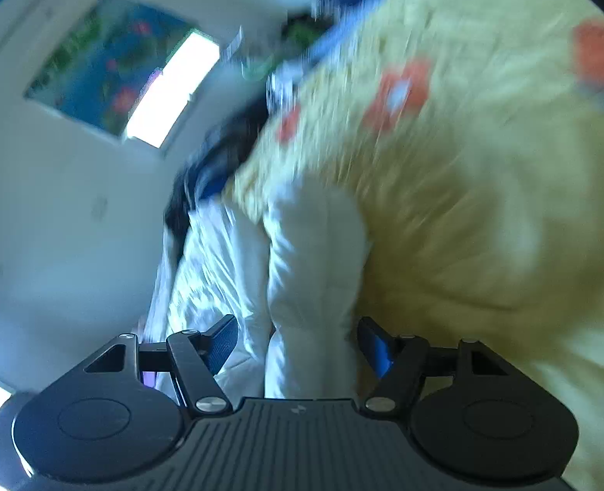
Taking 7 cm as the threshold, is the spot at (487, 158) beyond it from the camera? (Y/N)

Y

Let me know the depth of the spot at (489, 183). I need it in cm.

~13.0 cm

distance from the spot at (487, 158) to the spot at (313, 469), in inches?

~6.6 in

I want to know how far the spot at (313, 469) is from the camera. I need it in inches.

~1.5 in

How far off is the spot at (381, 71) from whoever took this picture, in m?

~0.288 m

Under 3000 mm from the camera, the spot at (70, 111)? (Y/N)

Y

